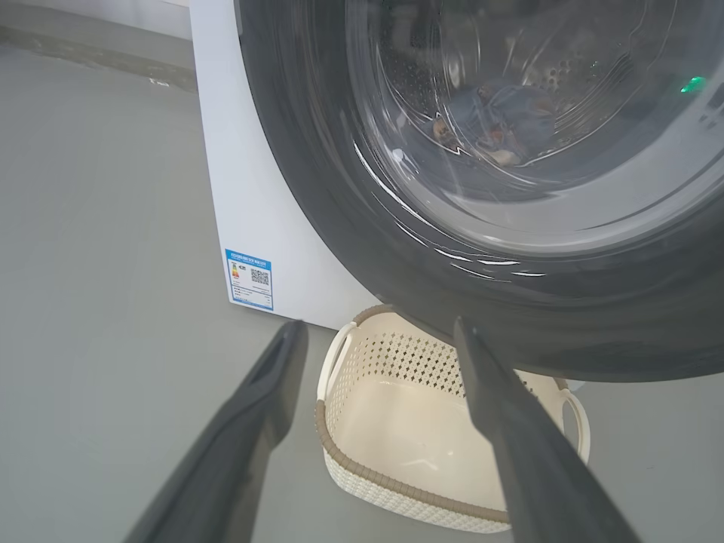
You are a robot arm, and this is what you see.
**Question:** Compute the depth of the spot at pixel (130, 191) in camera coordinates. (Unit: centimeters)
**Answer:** ~74.9 centimeters

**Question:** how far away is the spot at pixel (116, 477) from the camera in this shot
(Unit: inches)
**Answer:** ~16.7 inches

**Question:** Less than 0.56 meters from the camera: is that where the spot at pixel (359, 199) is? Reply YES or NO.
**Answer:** YES

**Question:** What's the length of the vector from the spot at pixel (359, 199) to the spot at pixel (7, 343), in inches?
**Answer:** ~20.4 inches

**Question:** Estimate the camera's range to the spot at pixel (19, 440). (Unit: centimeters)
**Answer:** ~42.9 centimeters

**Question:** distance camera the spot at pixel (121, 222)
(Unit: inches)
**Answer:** ~27.4 inches

